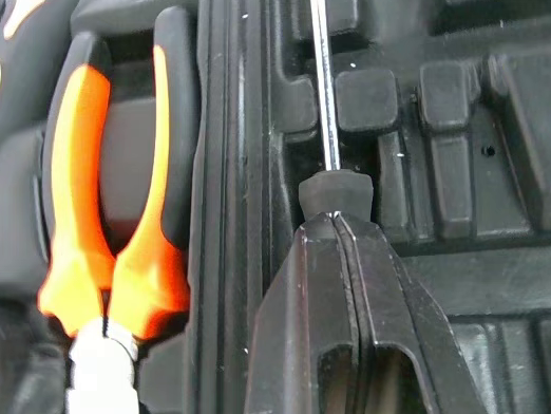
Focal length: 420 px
Can you tell how much farther the camera is from the surface at x=2, y=80 than from the surface at x=327, y=96?

1.2 inches

what is distance of the surface at x=251, y=39 to the camera

5.0 inches

Estimate the distance between the camera and the surface at x=478, y=125.

4.3 inches

Roughly how far is the surface at x=478, y=125 from the surface at x=77, y=138 in the actual scene?

4.8 inches

Depth reading at the surface at x=181, y=63?

5.2 inches

